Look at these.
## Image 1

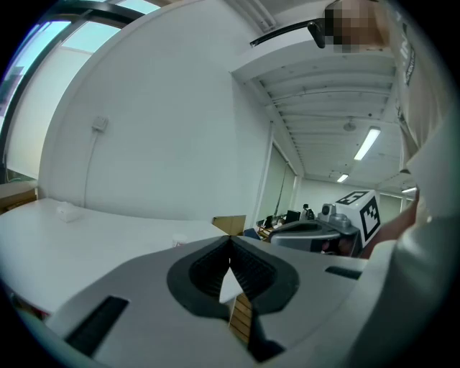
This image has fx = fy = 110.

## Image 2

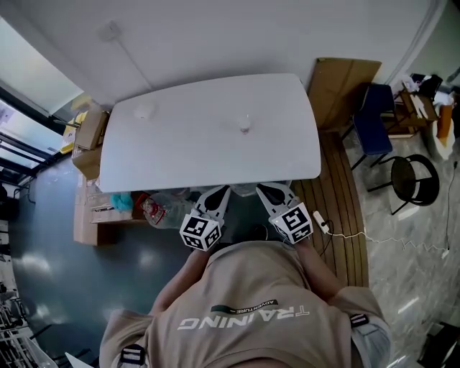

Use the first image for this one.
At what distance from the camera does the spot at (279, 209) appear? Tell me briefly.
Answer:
Close to 127.5 in.
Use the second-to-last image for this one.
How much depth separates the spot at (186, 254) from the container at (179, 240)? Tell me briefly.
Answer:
Roughly 11.5 in farther from the camera.
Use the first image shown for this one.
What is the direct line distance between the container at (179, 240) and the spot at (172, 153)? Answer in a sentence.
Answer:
It's about 23.9 in.
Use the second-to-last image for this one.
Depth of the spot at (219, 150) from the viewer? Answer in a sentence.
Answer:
Its depth is about 40.3 in.
